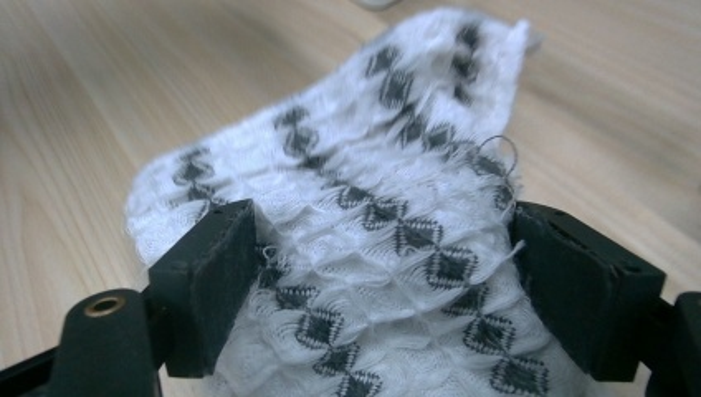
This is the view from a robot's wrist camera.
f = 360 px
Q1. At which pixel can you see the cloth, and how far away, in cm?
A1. (389, 166), 10.1cm

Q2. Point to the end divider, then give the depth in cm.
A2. can't see any end divider

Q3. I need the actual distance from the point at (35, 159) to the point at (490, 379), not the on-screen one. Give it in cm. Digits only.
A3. 18.7

